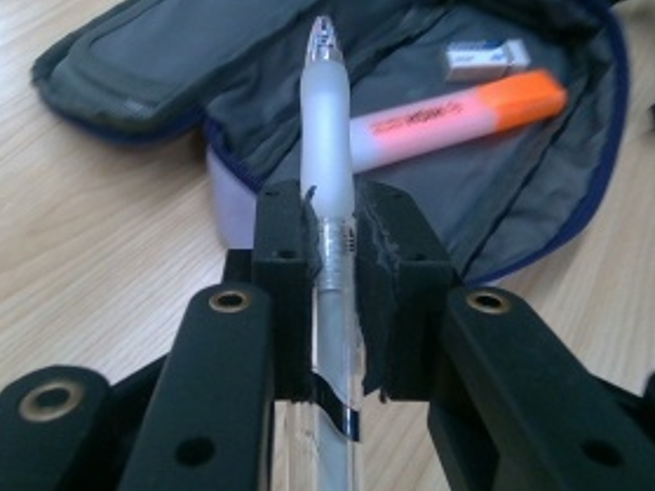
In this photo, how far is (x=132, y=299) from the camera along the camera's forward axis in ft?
0.646

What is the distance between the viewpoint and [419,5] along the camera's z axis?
0.960 ft

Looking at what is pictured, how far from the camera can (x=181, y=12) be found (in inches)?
9.66

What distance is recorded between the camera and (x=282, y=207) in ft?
0.331

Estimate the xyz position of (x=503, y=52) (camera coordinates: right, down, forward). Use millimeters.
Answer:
(91, -101, 268)

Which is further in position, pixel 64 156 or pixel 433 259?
pixel 64 156

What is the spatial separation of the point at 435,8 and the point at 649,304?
0.193 m

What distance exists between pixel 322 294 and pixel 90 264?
14.2 centimetres

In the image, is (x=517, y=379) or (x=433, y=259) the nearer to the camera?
(x=517, y=379)

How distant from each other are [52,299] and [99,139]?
81mm

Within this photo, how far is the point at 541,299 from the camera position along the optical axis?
222mm

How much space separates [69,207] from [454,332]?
0.626 ft

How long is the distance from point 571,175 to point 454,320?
184 millimetres

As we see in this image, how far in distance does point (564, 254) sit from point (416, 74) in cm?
11.6

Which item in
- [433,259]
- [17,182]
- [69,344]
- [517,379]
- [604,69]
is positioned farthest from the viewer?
[604,69]

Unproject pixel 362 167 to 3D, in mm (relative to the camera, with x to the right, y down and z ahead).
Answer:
(15, -34, 226)

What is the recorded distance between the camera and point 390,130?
0.227 m

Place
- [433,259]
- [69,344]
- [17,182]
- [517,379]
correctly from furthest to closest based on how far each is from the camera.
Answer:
1. [17,182]
2. [69,344]
3. [433,259]
4. [517,379]

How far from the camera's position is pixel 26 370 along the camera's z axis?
17.9 cm

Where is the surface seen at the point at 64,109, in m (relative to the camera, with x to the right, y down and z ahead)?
(-0.115, -0.060, 0.215)

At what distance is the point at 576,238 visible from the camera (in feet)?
0.787

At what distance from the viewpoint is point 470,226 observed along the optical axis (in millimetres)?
218

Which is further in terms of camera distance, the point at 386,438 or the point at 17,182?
the point at 17,182
